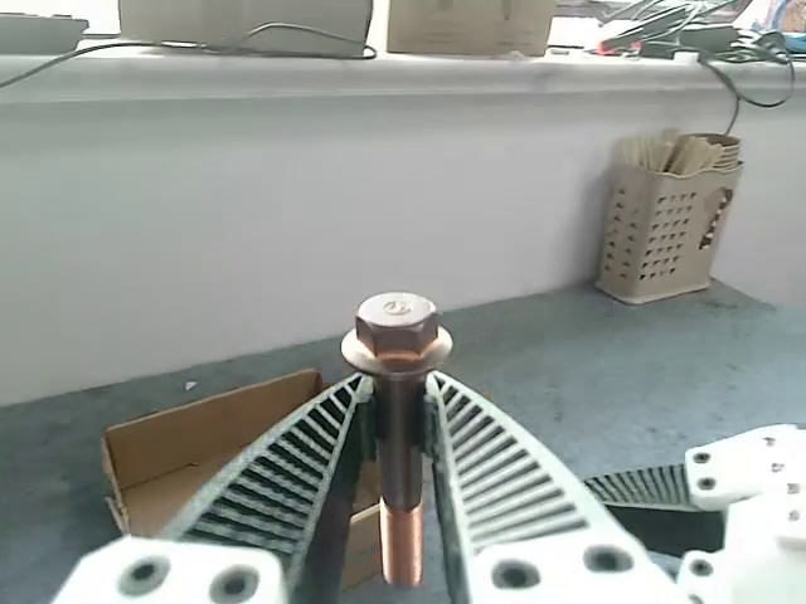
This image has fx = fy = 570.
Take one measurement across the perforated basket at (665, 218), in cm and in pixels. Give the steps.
True size ≈ 14.4 cm
Edge pixels: (606, 224), (719, 239)
Size in pixels = sqrt((719 - 606)^2 + (239 - 224)^2) = 114 px
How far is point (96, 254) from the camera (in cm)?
45.5
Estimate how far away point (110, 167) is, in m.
0.43
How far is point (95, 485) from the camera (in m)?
0.40
